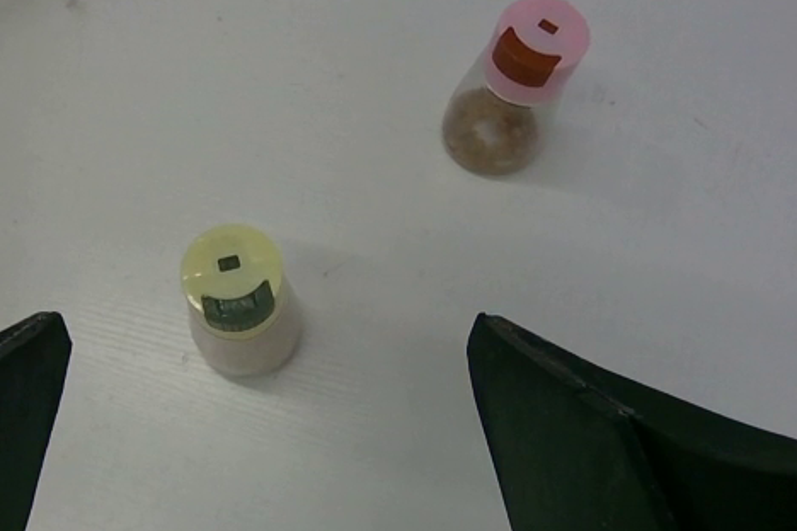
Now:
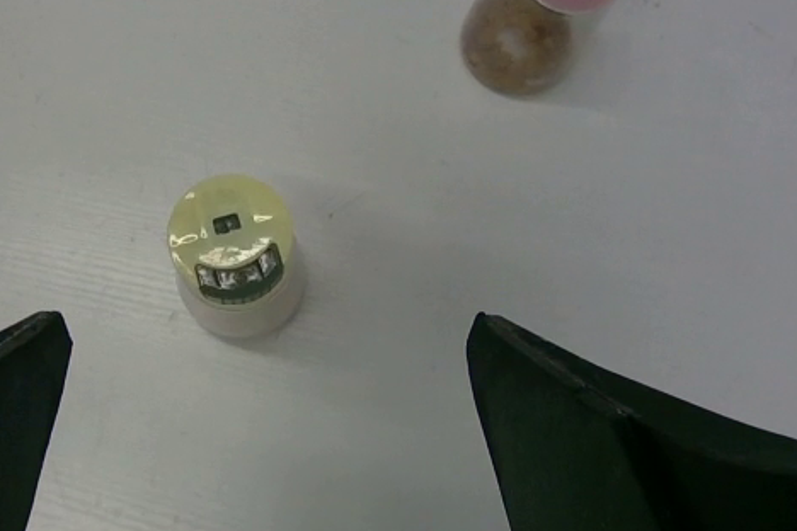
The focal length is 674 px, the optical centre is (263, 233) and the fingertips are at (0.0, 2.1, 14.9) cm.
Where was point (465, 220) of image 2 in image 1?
[447, 280]
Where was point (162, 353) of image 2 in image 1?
[174, 388]
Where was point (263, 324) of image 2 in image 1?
[262, 363]
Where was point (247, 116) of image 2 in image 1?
[257, 188]
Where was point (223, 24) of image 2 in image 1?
[240, 112]
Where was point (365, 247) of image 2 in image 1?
[355, 301]
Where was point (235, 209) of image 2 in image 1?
[236, 251]
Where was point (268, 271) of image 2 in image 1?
[261, 302]
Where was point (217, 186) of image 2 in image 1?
[222, 233]
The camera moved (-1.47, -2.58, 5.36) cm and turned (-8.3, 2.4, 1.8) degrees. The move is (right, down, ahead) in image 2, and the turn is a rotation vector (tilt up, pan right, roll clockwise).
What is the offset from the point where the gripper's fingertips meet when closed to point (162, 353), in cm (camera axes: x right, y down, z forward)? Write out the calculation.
Match in image 1: (174, 388)
Lens distortion: small
With the camera's turn undone = (174, 388) rotated by (8.3, -2.4, -1.8) degrees = (151, 292)
Disparity in y = 292 - 353 = -61 px
Pixels from centre = 292 - 233 = 59 px
Depth = (focal length · move down - pixels from centre · move ahead) / disparity = (674 · (-2.58) - 59 · 5.36) / (-61) = (-1738.92 - 316.24) / (-61) = -2055.16 / (-61) = 33.7 cm
Right of the camera = (x - centre x) · depth / focal length = (162 - 263) · 33.7 / 674 = -5.1 cm
Down from the camera = (y - centre y) · depth / focal length = (353 - 233) · 33.7 / 674 = 6.0 cm
From the fingertips = (right, down, depth) - fingertips = (-5.1, 6.0, 33.7) - (0.0, 2.1, 14.9) = (-5.1, 3.9, 18.8) cm
Between the fingers? no
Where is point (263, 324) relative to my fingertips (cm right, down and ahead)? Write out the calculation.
Match in image 1: (262, 363)
Lens distortion: small
With the camera's turn undone = (262, 363) rotated by (8.3, -2.4, -1.8) degrees = (236, 264)
Disparity in y = 264 - 324 = -60 px
Pixels from centre = 264 - 233 = 31 px
Depth = (focal length · move down - pixels from centre · move ahead) / disparity = (674 · (-2.58) - 31 · 5.36) / (-60) = (-1738.92 - 166.16) / (-60) = -1905.08 / (-60) = 31.8 cm
Right of the camera = (x - centre x) · depth / focal length = (263 - 263) · 31.8 / 674 = 0.0 cm
Down from the camera = (y - centre y) · depth / focal length = (324 - 233) · 31.8 / 674 = 4.3 cm
From the fingertips = (right, down, depth) - fingertips = (0.0, 4.3, 31.8) - (0.0, 2.1, 14.9) = (0.0, 2.2, 16.9) cm
Between the fingers? no
